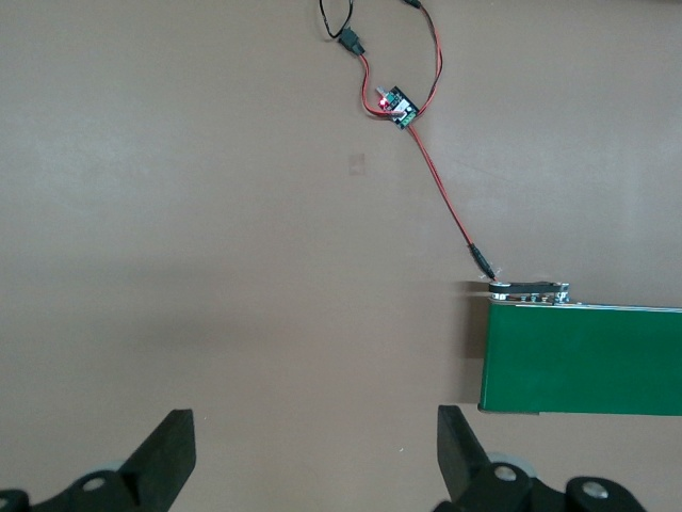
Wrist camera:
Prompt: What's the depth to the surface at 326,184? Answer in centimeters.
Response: Approx. 58 centimeters.

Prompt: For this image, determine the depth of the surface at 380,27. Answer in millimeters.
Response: Approx. 559 millimeters.

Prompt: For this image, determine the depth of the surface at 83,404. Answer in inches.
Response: Approx. 24 inches.

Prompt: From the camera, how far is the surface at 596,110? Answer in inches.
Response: Approx. 23 inches.

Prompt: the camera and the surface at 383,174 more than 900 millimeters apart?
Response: Nope.

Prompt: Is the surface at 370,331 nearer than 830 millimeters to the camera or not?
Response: Yep.

